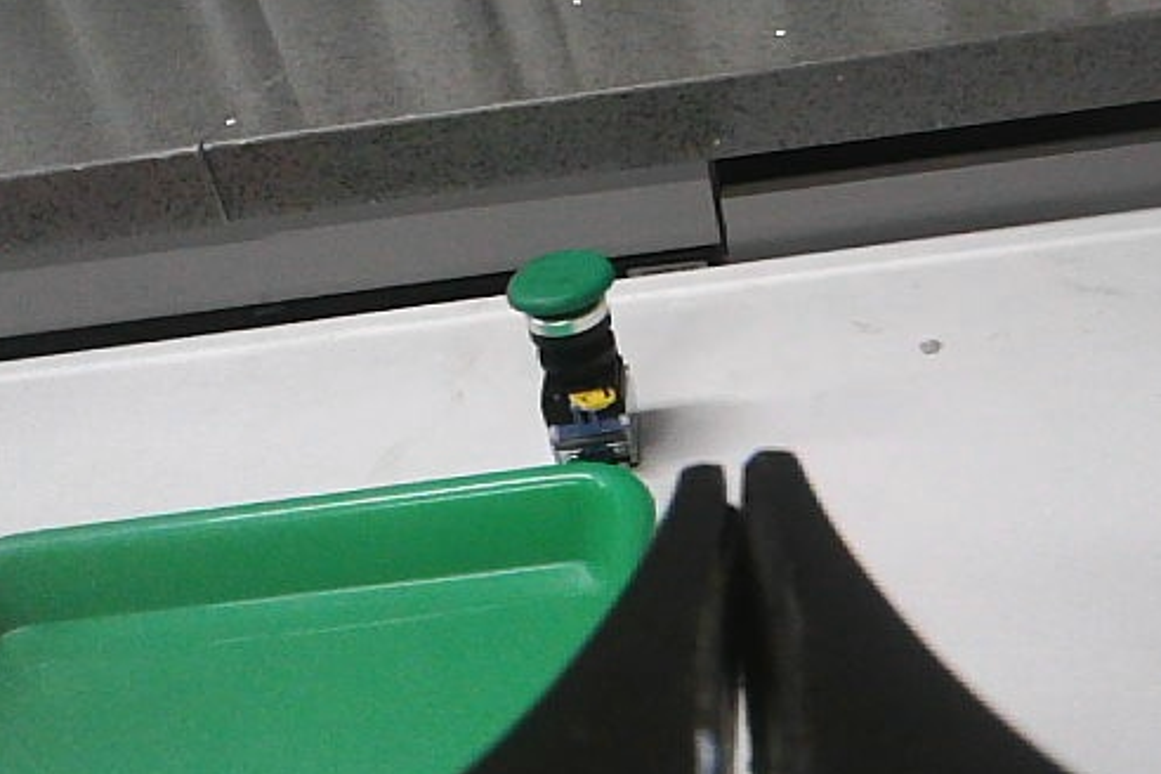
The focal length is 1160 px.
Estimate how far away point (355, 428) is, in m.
0.489
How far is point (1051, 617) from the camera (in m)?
0.343
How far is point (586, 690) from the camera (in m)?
0.075
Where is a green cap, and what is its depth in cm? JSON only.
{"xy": [562, 281], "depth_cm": 40.8}
